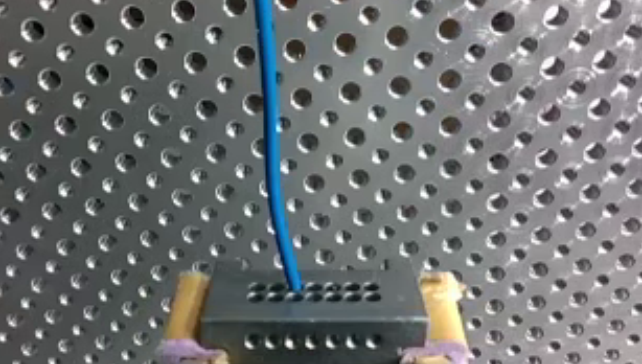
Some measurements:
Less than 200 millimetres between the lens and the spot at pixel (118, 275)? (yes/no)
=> No.
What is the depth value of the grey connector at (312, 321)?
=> 113 millimetres.
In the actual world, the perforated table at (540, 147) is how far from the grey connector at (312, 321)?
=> 187 millimetres.
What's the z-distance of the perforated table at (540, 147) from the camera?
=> 270 millimetres.
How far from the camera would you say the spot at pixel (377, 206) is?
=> 283 millimetres.
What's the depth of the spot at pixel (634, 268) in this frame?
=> 301 millimetres.
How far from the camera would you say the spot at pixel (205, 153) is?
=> 270 millimetres.
